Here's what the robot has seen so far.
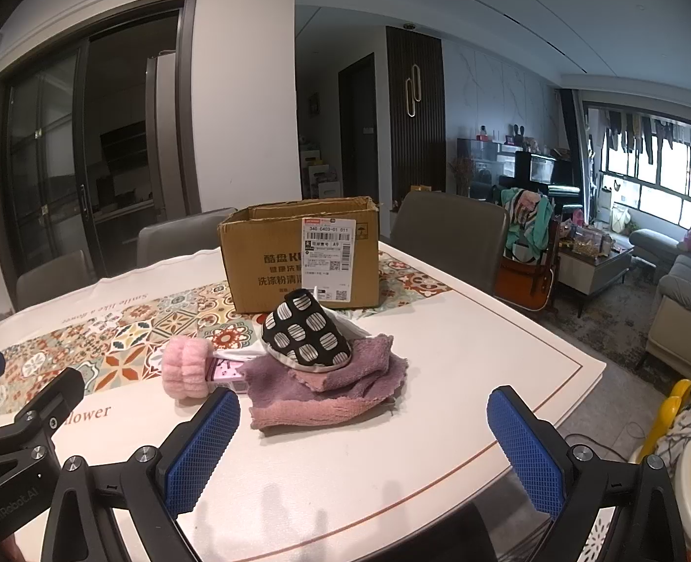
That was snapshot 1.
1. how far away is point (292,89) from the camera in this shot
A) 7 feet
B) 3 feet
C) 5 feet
C) 5 feet
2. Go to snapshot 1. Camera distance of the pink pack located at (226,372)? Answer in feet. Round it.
1 foot
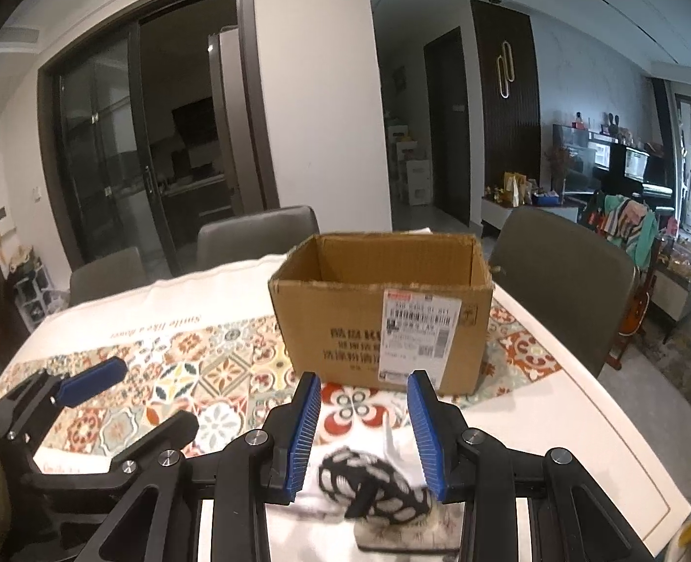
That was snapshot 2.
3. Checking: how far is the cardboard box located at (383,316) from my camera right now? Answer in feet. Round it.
1 foot
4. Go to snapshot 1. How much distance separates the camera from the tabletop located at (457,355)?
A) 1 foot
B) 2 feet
A) 1 foot
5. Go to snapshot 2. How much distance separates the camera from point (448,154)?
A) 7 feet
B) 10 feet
B) 10 feet
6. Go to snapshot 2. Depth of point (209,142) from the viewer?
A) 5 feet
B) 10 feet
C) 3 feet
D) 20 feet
B) 10 feet
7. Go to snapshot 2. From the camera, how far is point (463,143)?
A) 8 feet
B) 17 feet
A) 8 feet
